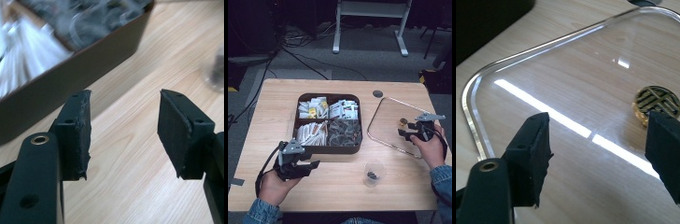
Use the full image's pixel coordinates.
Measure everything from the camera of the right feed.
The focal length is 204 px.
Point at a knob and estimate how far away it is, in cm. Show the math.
Position in the image: (656, 103)
Endpoints: (634, 110), (677, 98)
Apparent size = √((677 − 634)² + (110 − 98)²) = 45 px
Physical size ≈ 3.3 cm
Distance from the camera = focal length × physical size ÷ apparent size = 204 × 3.3 ÷ 45 = 15.0 cm
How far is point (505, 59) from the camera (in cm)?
20.7
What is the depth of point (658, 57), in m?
0.21
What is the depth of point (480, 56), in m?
0.21
